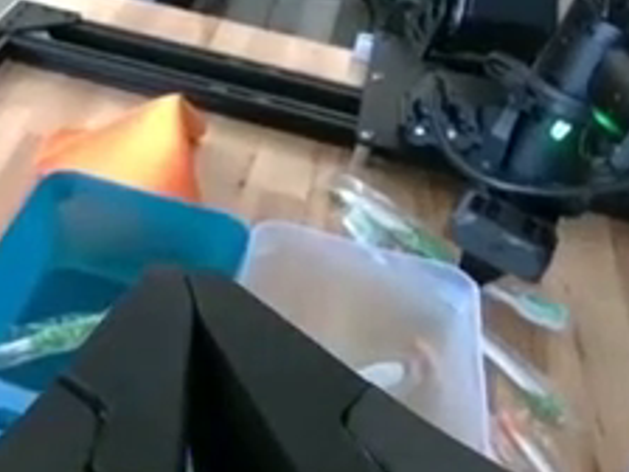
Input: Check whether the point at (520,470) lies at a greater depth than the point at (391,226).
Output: nope
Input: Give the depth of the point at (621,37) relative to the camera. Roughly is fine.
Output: 19 inches
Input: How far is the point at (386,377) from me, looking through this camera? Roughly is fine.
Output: 21 inches
